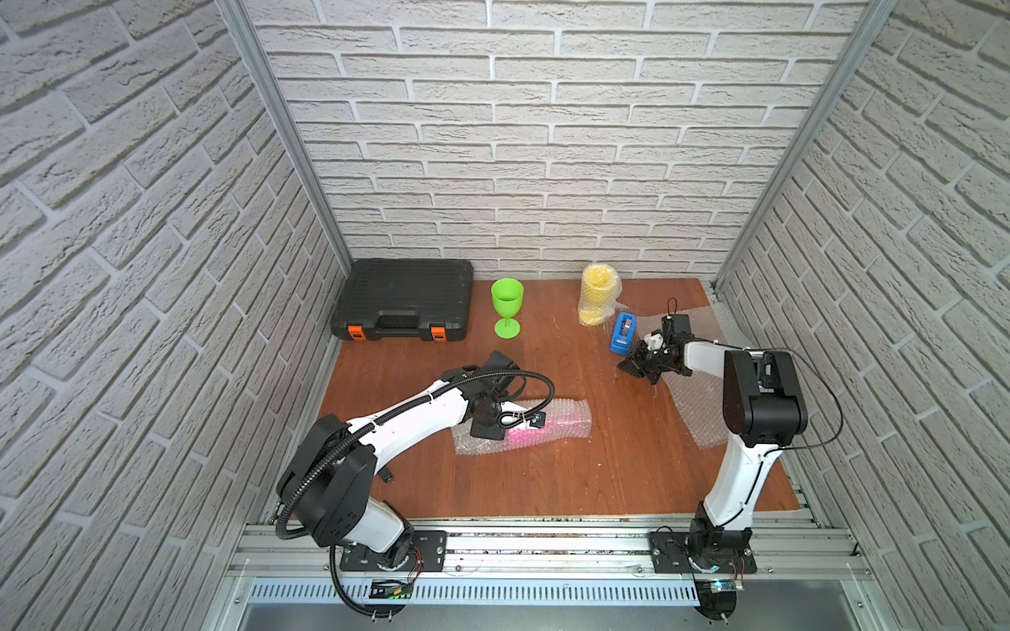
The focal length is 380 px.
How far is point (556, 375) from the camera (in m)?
1.014
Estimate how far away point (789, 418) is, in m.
0.542
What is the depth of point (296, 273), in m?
0.943
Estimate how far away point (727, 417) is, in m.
0.584
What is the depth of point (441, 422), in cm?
56.3
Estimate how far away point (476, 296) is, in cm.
120.1
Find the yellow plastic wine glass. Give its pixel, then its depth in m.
(598, 280), 1.053 m
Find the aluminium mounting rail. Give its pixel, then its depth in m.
(504, 560), 0.750 m
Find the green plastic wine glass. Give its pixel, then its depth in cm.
(507, 294), 103.3 cm
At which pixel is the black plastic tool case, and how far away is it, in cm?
(382, 297), 109.9 cm
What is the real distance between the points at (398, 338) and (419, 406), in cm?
59.0
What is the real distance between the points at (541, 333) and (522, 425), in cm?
40.9
